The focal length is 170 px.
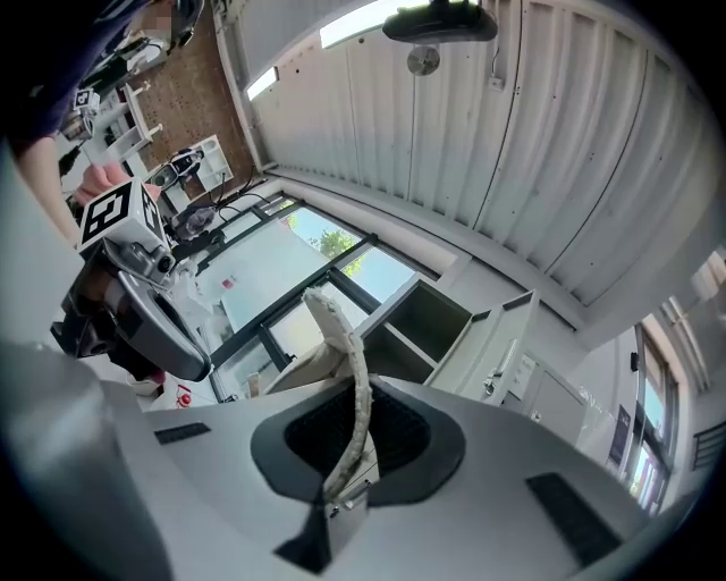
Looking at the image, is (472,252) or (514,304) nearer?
(514,304)

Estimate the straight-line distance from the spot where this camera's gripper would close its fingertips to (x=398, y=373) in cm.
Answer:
78.9

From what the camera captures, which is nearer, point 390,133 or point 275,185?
point 390,133

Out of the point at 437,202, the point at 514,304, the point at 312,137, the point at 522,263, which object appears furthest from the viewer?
the point at 312,137

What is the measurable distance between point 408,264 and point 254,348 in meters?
1.687

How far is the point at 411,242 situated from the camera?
1580 mm

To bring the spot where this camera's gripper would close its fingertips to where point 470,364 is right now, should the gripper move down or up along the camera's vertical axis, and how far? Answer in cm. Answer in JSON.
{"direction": "down", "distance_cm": 12.1}

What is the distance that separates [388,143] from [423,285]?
1568mm

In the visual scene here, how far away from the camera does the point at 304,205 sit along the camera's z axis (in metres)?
2.678

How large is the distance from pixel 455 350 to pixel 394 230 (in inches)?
55.83

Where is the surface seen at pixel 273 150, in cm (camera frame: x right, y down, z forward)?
(-198.4, -309.2, 286.2)

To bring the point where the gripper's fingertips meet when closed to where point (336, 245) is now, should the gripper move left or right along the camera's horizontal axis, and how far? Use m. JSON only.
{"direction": "left", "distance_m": 0.331}

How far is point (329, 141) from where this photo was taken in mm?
1791

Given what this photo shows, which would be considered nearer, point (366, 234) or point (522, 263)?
point (522, 263)

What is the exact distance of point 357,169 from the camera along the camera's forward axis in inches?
72.35

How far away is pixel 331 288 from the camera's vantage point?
1.580 meters

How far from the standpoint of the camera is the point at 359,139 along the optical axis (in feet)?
4.954

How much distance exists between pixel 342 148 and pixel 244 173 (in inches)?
114.58

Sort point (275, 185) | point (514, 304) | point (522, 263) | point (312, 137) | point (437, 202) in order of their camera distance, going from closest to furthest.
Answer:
1. point (514, 304)
2. point (522, 263)
3. point (437, 202)
4. point (312, 137)
5. point (275, 185)

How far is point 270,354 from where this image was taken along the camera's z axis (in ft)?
3.976

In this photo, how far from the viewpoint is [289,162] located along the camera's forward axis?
2784 millimetres

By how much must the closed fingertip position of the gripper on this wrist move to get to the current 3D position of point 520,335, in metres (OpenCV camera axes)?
(0.330, 0.039, 0.169)

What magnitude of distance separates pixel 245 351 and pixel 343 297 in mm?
1040

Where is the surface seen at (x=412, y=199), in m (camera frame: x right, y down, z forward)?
(0.494, -0.948, 1.603)

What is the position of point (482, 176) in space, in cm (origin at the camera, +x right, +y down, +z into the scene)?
(88.5, -85.8, 98.5)

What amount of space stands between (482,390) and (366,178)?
7.294 ft

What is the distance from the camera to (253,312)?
1496mm
